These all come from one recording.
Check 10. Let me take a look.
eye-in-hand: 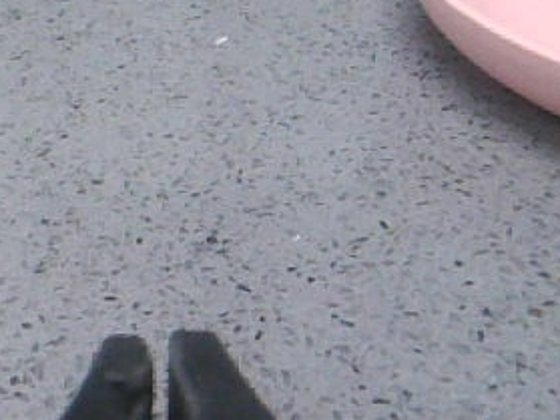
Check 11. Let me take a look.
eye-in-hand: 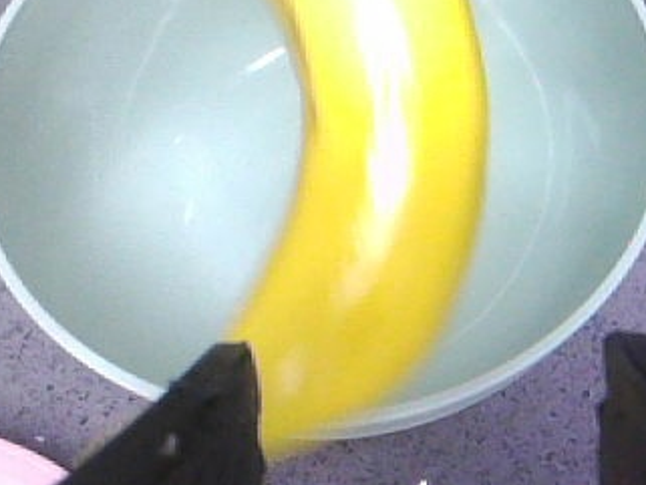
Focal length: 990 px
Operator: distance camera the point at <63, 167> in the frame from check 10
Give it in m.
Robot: 0.239 metres from the camera.
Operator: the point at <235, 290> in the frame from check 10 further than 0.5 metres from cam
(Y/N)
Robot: N
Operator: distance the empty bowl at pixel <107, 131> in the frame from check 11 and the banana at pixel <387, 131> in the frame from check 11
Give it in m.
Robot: My estimate is 0.179 metres.
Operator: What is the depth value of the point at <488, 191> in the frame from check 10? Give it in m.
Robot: Somewhere near 0.242 metres.
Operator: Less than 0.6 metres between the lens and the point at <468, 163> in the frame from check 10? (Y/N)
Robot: Y
